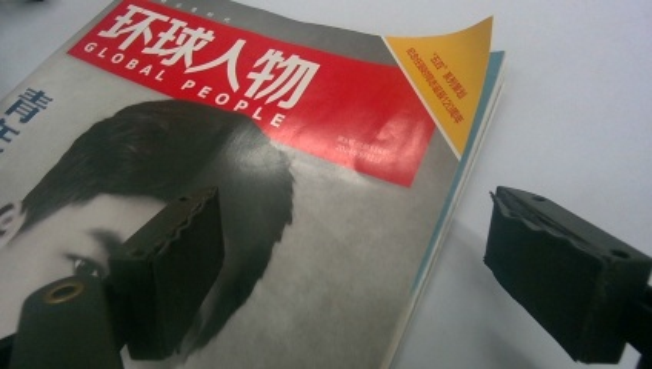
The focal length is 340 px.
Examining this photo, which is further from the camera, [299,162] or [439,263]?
[299,162]

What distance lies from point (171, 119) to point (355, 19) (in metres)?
0.101

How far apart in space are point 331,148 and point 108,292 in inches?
3.57

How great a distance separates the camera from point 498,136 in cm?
12.9

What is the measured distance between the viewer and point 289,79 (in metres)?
0.152

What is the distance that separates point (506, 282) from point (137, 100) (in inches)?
6.46

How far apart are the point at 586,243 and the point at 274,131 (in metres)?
0.110

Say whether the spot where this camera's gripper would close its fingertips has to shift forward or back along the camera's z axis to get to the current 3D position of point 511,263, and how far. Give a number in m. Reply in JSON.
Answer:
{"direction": "back", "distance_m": 0.032}

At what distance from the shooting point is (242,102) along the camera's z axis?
0.489 ft

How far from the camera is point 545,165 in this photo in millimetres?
122

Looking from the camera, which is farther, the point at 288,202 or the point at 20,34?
the point at 20,34

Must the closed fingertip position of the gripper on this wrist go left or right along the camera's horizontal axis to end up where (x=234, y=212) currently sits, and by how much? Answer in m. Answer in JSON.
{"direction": "left", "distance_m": 0.043}

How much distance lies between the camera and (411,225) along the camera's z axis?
0.117 m

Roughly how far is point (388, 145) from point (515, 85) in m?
0.061

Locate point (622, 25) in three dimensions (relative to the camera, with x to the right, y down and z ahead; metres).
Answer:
(0.131, -0.070, 0.147)

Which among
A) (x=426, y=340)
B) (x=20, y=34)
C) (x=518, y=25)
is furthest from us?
(x=20, y=34)

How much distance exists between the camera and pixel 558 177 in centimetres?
11.9

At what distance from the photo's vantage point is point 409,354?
0.099 m

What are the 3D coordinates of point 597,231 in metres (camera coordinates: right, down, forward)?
(0.055, 0.010, 0.067)

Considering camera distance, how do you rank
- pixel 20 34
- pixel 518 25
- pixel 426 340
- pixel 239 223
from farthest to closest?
1. pixel 20 34
2. pixel 518 25
3. pixel 239 223
4. pixel 426 340

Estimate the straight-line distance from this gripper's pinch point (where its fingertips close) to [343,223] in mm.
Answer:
11

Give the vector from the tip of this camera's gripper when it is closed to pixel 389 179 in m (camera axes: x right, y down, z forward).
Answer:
(0.015, -0.008, 0.013)

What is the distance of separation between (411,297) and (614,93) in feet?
0.383

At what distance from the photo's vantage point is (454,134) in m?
0.131

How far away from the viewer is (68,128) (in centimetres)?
15.2

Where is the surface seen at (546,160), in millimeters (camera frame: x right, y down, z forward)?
(82, -9, 123)
